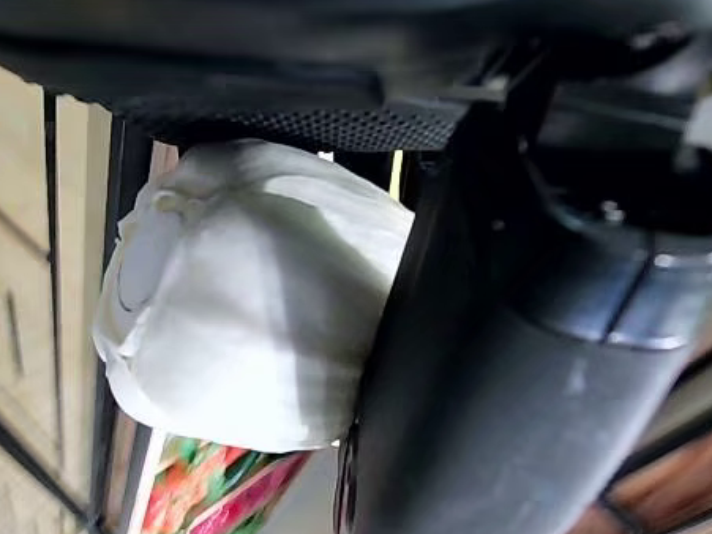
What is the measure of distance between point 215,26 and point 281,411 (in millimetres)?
55

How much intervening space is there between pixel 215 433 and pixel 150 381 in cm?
1.4

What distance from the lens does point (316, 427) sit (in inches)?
3.03

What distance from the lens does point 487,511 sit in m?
0.062

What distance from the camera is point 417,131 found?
3.47 inches

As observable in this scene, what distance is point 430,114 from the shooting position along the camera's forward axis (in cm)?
8.3

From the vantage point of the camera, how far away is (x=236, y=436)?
0.079 m

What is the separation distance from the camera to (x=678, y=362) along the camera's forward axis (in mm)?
49

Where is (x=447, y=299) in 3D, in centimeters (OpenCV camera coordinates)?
(1.0, 0.4, 5.5)

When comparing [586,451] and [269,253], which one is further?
[269,253]

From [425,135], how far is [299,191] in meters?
0.026

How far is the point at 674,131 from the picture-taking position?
50mm

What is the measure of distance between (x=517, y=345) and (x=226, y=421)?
4.9cm

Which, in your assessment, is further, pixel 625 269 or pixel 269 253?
pixel 269 253

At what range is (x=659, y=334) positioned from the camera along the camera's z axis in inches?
1.83

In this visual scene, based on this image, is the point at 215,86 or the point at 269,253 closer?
the point at 215,86

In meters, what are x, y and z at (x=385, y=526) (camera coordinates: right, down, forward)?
(0.005, 0.039, 0.070)

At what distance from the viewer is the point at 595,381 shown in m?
0.050

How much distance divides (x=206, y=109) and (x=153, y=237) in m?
0.026

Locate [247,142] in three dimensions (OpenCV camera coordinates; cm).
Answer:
(-2.0, -2.3, 8.7)
